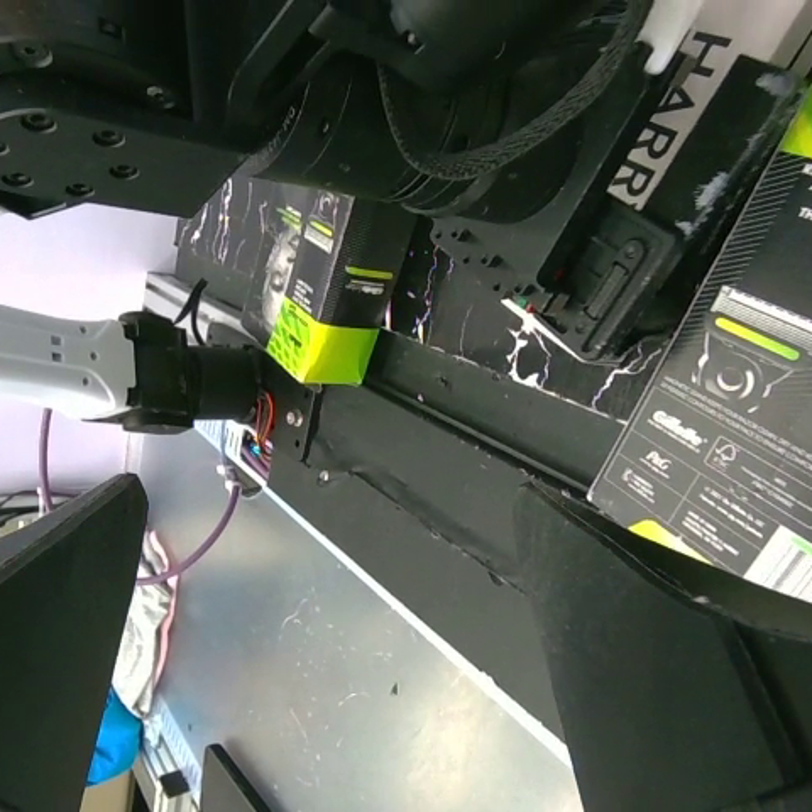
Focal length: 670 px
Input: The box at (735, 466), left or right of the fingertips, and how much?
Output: Right by 13.7 centimetres.
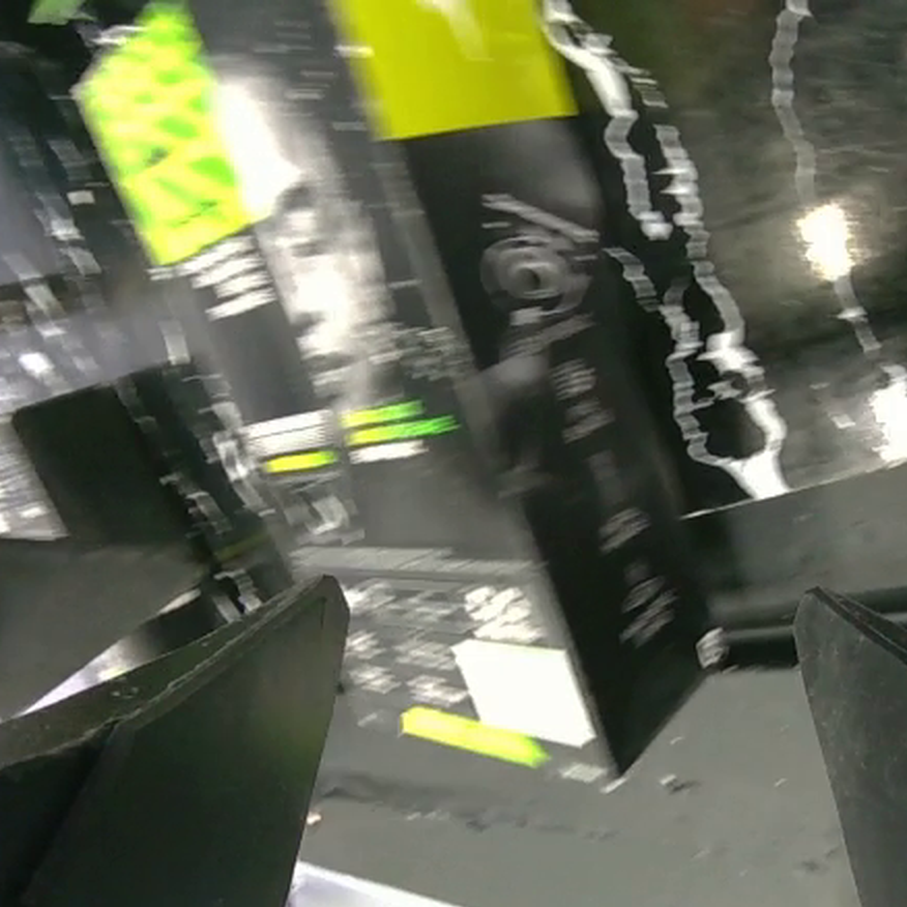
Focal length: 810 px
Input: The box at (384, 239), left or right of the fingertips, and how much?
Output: Left by 3.3 centimetres.
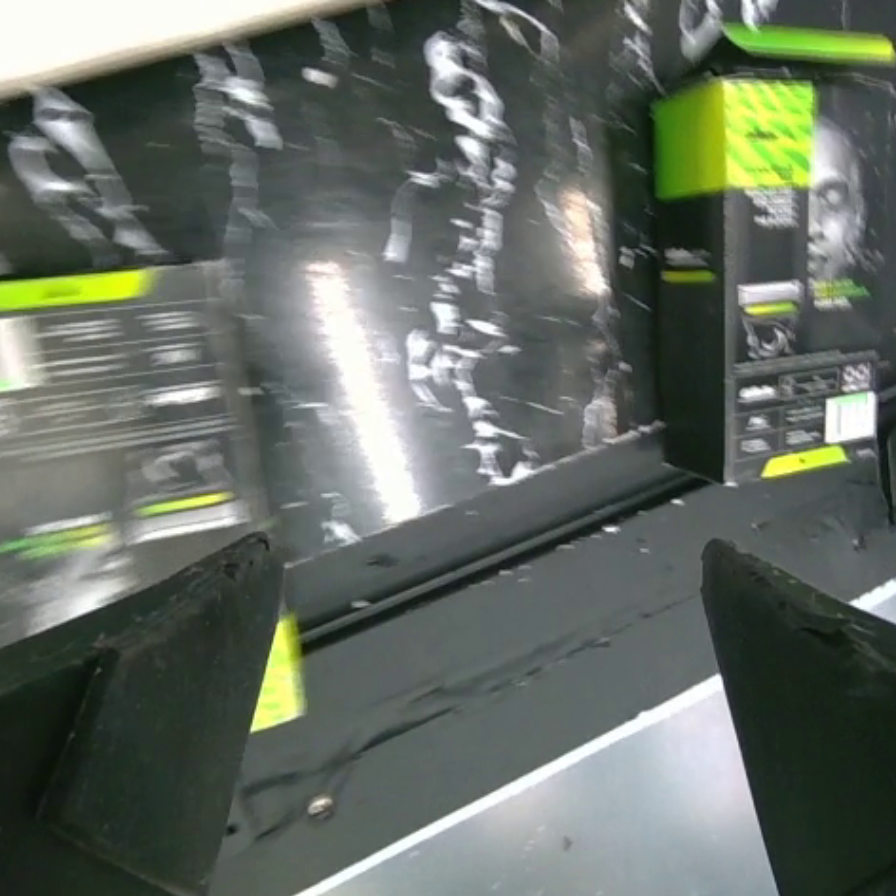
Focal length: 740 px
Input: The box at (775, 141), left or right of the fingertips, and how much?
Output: Right by 12.0 centimetres.
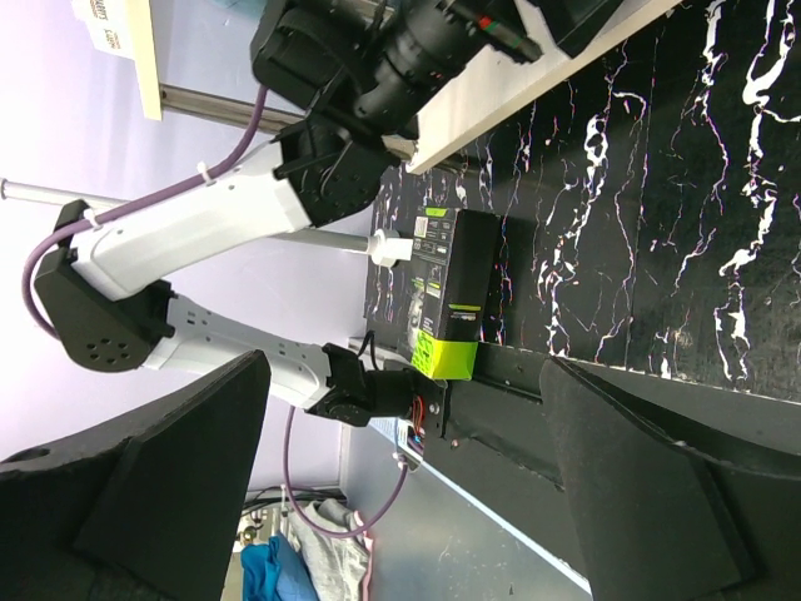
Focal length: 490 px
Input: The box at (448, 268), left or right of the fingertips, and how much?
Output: Right by 4.7 centimetres.
